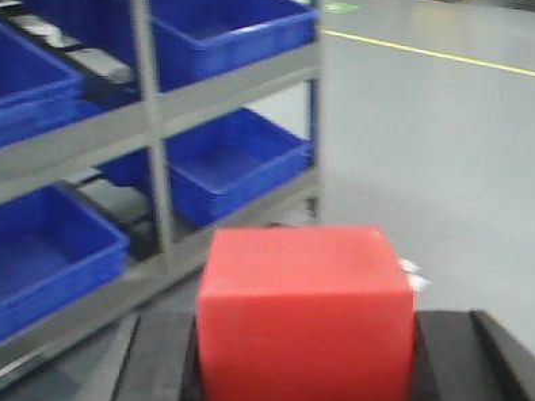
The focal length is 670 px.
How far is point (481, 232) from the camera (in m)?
2.058
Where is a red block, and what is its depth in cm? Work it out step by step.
Position in the image: (308, 306)
Endpoints: (200, 356), (412, 350)
Size in the image = sqrt((412 - 200)^2 + (356 - 350)^2) = 212 px
Physical size: about 3.3 cm
Depth = focal length * physical size / size in the image = 670 * 3.3 / 212 = 10.4 cm
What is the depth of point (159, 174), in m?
1.537
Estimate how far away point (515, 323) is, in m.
1.673
